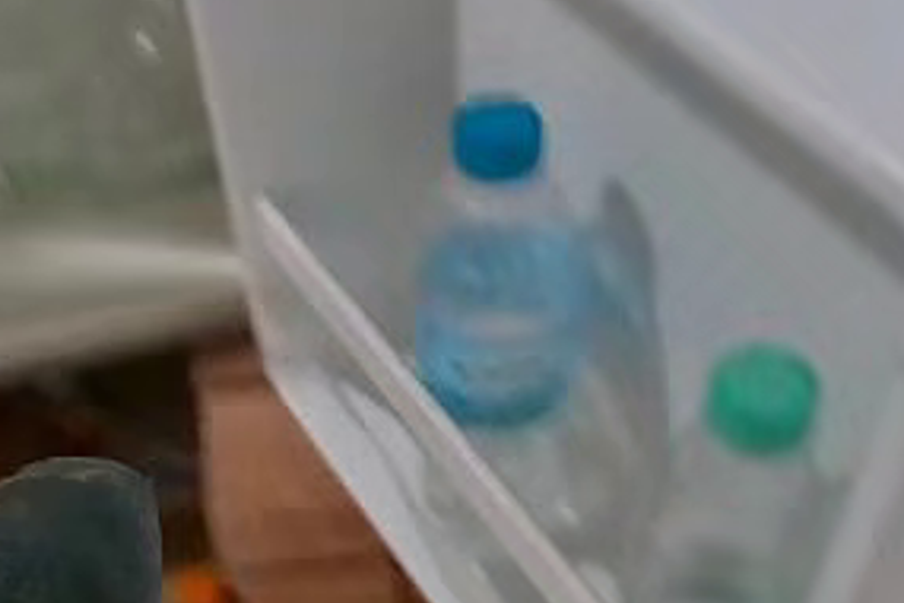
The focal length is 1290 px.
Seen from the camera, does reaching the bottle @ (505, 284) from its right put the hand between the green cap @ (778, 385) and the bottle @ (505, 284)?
yes
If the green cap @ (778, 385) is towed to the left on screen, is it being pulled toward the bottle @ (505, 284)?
yes
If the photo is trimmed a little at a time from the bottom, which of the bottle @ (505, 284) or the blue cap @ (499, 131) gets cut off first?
the bottle
